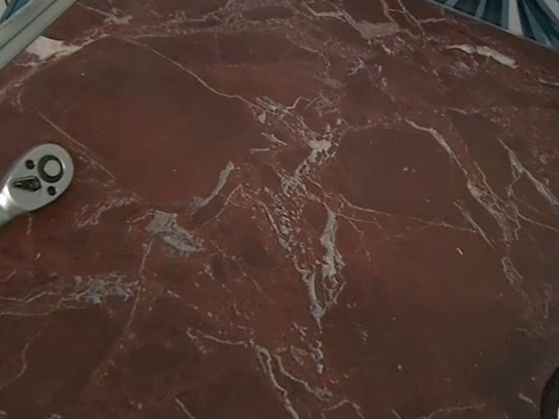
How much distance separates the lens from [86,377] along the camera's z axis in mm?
254

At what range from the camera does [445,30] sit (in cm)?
45.1

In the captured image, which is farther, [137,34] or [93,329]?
[137,34]

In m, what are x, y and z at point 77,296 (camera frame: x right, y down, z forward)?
(-0.095, 0.038, 0.273)

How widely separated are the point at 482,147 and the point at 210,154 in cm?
18.1

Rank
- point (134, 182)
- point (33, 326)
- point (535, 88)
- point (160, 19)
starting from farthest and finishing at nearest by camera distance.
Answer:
point (535, 88)
point (160, 19)
point (134, 182)
point (33, 326)

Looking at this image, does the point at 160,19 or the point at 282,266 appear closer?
the point at 282,266

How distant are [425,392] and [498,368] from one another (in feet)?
0.141

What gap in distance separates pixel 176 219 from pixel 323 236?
0.264 feet

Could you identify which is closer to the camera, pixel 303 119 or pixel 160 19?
pixel 303 119

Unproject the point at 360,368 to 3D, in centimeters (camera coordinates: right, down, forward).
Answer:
(3.9, 7.1, 27.9)

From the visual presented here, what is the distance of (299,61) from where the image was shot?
0.398 m

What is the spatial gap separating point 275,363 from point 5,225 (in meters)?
0.147

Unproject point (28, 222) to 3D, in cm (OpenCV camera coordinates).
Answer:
(-12.6, 0.5, 29.1)

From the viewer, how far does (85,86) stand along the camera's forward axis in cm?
35.0

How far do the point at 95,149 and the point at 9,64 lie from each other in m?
0.084

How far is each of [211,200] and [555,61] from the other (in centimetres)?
31.0

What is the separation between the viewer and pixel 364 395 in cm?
27.3

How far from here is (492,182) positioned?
1.201 feet

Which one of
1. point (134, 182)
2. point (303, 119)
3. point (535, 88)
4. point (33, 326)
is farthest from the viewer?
point (535, 88)

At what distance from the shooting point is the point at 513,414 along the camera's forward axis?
0.280 m

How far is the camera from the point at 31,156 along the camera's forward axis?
282 millimetres

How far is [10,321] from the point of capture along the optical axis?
0.858ft
